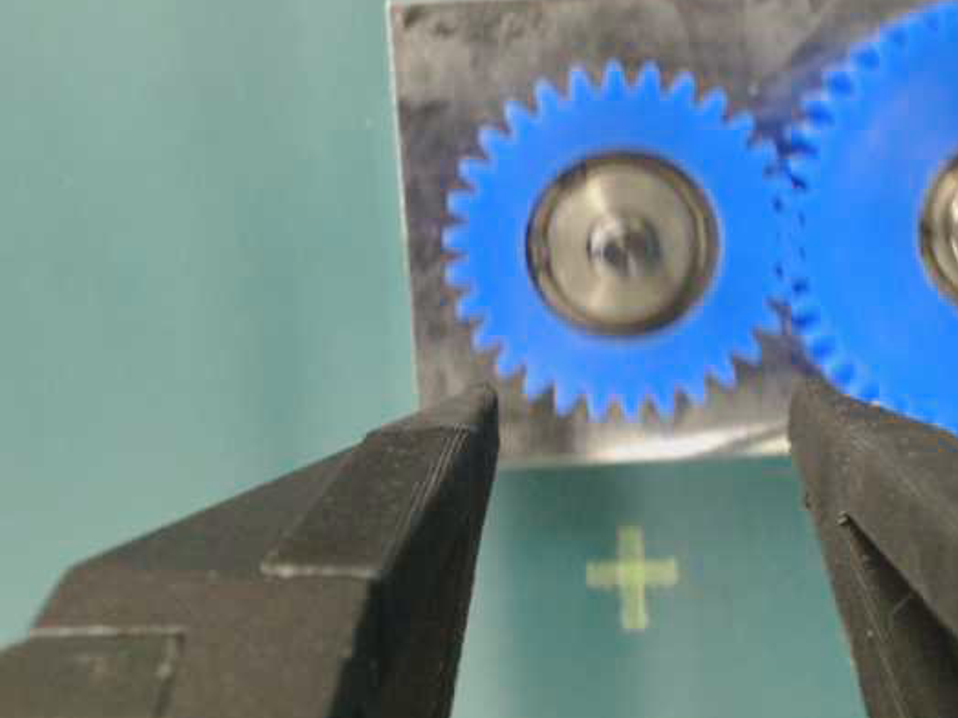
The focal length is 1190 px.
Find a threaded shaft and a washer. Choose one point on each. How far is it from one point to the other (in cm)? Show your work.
Threaded shaft: pixel (625, 248), depth ≈ 20.1 cm
Washer: pixel (565, 255), depth ≈ 21.4 cm
Gap in the image plane ≈ 1.0 cm
Depth gap = 21.4 − 20.1 = 1.3 cm
Straight-line distance = √(gap in the image plane² + depth gap²) = √(1.0² + 1.3²) = 1.6 cm
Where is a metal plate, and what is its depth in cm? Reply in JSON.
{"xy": [440, 54], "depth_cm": 24.6}
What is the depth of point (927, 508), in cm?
10.5
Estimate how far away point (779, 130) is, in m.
0.25
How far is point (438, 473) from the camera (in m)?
0.12
